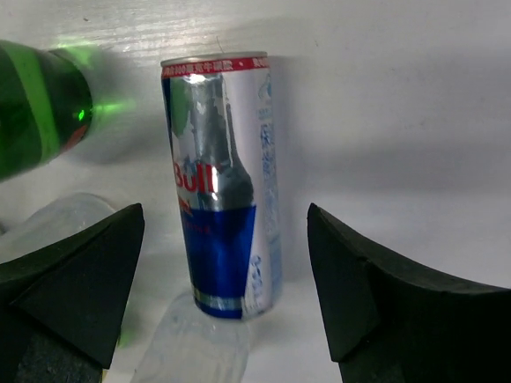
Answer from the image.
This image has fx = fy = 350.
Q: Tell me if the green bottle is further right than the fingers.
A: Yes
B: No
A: B: No
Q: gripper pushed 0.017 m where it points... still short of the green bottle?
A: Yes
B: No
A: A: Yes
